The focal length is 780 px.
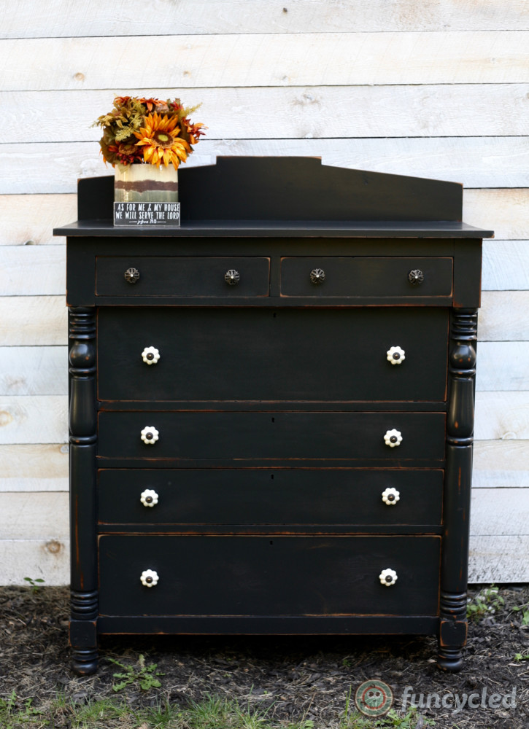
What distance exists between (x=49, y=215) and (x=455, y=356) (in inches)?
61.8

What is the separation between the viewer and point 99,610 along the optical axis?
93.4 inches

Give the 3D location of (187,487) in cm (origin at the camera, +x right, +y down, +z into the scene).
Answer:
(-23, 37, 234)

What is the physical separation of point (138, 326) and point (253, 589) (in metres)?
0.86

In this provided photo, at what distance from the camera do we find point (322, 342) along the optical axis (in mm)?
2291

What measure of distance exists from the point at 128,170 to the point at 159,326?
0.47 metres

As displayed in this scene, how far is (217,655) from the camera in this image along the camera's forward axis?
2559mm

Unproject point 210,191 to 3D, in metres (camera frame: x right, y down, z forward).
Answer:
(-0.18, -0.59, 2.66)

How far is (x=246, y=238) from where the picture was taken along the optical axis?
2.21m

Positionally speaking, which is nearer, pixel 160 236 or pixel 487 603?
pixel 160 236

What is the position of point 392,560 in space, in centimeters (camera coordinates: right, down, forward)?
(39, 59, 236)

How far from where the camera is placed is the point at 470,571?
3064 millimetres

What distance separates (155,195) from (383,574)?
4.31 ft

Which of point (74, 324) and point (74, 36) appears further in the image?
point (74, 36)

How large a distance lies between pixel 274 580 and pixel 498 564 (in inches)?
44.6

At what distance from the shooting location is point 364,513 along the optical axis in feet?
7.72

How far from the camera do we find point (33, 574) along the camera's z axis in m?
3.06

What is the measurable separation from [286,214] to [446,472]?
3.32 feet

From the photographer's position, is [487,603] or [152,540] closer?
[152,540]

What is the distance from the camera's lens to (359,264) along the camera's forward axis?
2.23 metres

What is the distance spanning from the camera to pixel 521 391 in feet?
9.80
